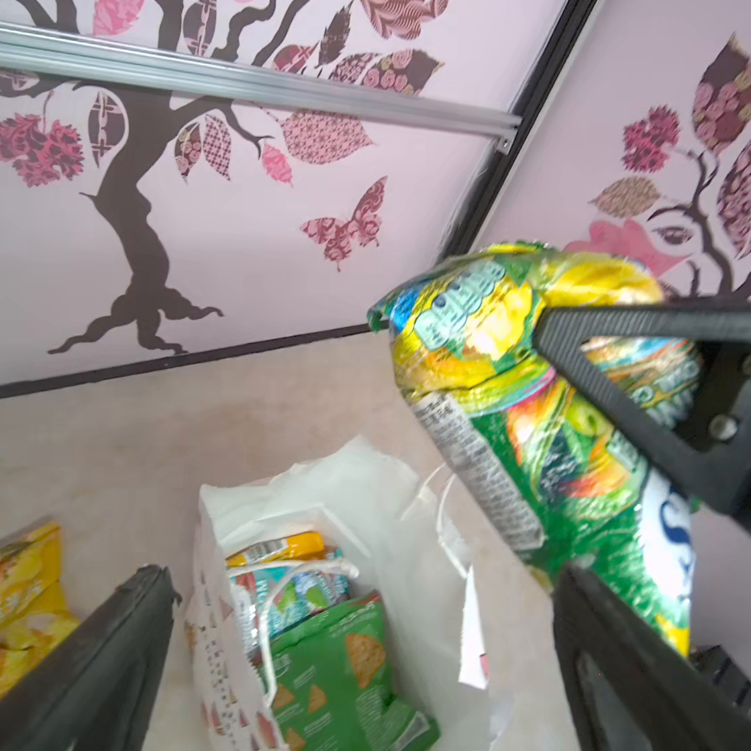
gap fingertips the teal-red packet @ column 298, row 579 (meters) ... 0.413
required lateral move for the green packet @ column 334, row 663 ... left
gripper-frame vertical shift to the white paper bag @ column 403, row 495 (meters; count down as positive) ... 0.212
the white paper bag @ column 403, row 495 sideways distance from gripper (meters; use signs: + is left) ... -0.045
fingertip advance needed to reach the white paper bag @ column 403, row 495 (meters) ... 0.237
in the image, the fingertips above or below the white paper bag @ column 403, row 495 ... below
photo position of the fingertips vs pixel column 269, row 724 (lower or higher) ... higher
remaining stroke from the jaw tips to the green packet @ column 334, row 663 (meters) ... 0.175
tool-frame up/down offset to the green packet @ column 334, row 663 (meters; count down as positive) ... 0.339
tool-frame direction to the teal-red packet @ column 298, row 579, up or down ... down
